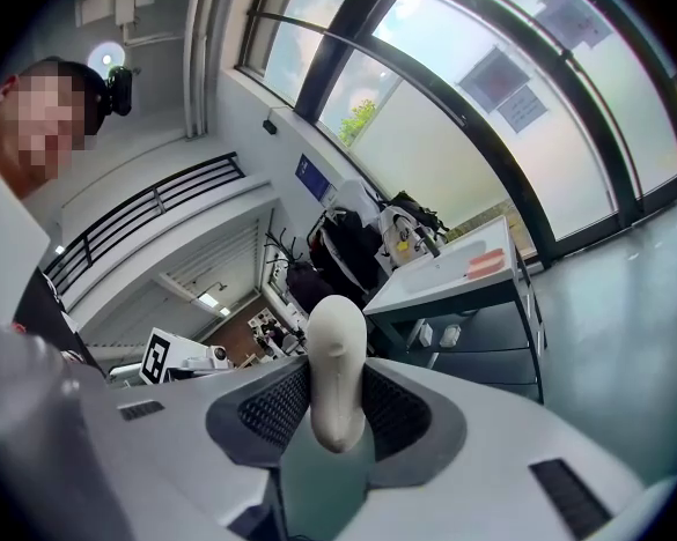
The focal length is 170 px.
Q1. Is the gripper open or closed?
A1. Closed on an object

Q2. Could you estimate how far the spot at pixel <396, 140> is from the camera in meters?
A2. roughly 1.30m

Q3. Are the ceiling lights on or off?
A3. They're on

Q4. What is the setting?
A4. It is a large indoor space with tall windows and an upper level with a railing.

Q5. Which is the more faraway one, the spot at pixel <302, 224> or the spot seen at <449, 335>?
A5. the spot at pixel <302, 224>

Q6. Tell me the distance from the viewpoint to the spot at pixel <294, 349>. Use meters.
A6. roughly 4.35m

